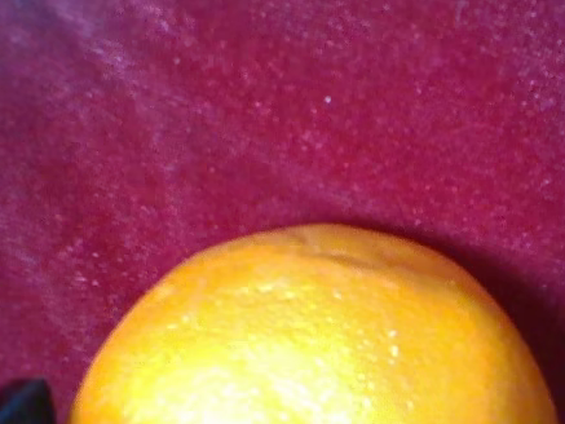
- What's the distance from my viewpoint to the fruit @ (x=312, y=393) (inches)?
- 3.7 in from the camera.
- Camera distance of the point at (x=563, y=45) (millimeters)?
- It's roughly 126 mm from the lens.
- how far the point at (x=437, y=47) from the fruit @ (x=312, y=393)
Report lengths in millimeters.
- The distance is about 62 mm.
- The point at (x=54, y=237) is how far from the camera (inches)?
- That's 5.6 in.
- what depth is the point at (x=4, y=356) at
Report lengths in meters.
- Maybe 0.152 m.
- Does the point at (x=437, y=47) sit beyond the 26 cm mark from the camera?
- no
